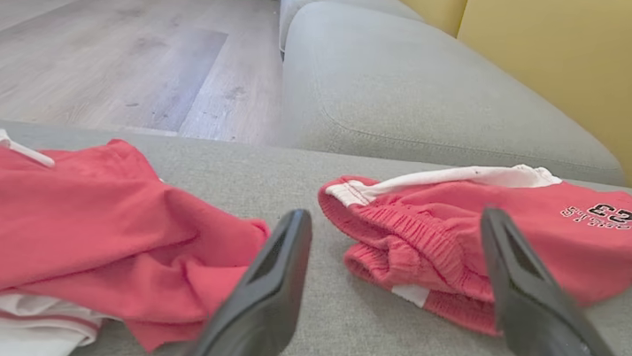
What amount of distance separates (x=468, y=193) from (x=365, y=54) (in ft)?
2.070

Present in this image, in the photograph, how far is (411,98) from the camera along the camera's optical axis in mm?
667

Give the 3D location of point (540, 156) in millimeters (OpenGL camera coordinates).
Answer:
(350, 35, -632)

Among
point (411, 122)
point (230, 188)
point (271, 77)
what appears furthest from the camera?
point (271, 77)

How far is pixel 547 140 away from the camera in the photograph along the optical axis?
650 mm

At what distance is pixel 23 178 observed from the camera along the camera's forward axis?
0.677 ft

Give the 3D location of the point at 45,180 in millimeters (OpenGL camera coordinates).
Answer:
(-116, -1, -207)

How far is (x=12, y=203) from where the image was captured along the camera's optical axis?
198 mm

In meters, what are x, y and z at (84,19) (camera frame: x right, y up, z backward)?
(-0.954, 0.660, -1.987)

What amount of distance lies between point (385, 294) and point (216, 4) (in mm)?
2875

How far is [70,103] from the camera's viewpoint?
4.159ft

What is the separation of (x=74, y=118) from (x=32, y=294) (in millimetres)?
1150

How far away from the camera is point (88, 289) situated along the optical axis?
182 millimetres

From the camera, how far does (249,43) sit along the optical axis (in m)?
2.136

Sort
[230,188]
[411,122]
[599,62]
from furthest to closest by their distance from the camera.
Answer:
[599,62] > [411,122] > [230,188]

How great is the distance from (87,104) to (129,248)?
1228mm

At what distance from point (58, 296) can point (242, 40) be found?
2131 mm

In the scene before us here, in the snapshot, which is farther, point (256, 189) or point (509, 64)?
point (509, 64)

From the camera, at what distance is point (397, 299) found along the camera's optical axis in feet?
0.780

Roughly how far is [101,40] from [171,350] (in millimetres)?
1846

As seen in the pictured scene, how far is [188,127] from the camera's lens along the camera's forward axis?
124.9 cm

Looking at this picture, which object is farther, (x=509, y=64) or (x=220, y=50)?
(x=220, y=50)

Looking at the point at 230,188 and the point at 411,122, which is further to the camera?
the point at 411,122
